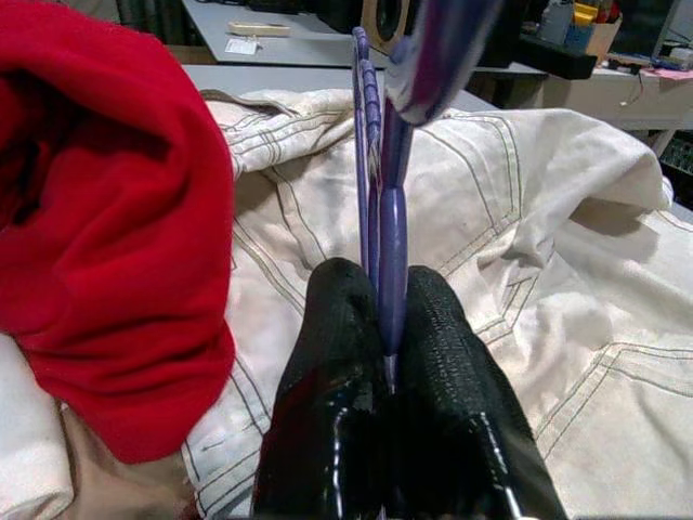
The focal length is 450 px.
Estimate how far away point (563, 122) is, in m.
0.285
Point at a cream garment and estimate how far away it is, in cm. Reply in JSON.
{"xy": [539, 216], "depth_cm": 26.7}
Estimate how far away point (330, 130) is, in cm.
31.1
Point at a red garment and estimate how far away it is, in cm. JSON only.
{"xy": [116, 165], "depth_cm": 16.7}
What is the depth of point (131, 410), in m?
0.161
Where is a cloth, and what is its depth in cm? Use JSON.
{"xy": [35, 466], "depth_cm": 14.8}
